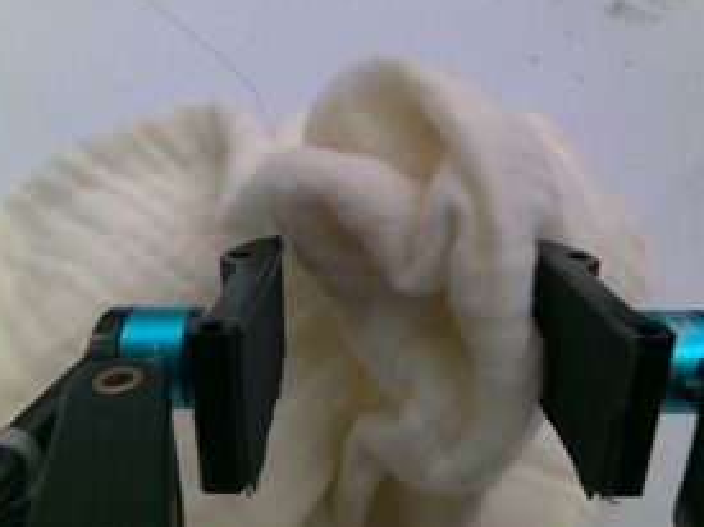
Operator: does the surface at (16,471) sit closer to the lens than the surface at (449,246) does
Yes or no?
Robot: Yes
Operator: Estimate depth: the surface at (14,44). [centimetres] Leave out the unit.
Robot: 19.4
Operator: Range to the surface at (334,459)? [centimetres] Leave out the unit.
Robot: 11.3
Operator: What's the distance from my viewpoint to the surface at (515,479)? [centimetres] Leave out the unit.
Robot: 11.5
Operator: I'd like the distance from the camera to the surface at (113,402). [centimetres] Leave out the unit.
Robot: 6.4
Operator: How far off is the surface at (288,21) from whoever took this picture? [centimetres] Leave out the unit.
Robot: 22.1
